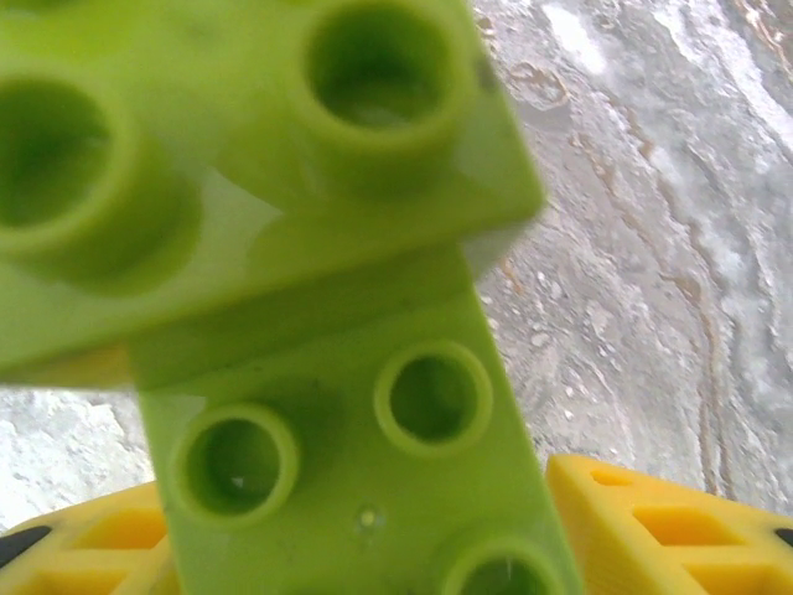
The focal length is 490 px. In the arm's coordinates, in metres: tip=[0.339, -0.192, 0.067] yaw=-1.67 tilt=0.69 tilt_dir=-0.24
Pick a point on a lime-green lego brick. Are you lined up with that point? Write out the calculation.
Lime-green lego brick: at (403, 486)
Going straight down, the gripper lands at: (409, 481)
Error right in the image: about -0.005 m
Error up in the image: about 0.004 m
Image right, in the arm's axes = (cos(yaw), sin(yaw)) = (cos(-1.67), sin(-1.67)) = (-0.099, -0.995)
Image up, in the arm's axes = (-sin(yaw), cos(yaw)) = (0.995, -0.099)
Move = error right * image right + error up * image up = -0.005 * (-0.099, -0.995) + 0.004 * (0.995, -0.099) = (0.004, 0.005) m
Goal = tip + move = (0.339, -0.192) + (0.004, 0.005) = (0.343, -0.187) m
Length of the move = sqrt(0.004^2 + 0.005^2) = 0.006 m
Lined up (within 0.02 m)? 0.006 < 0.02, so yes
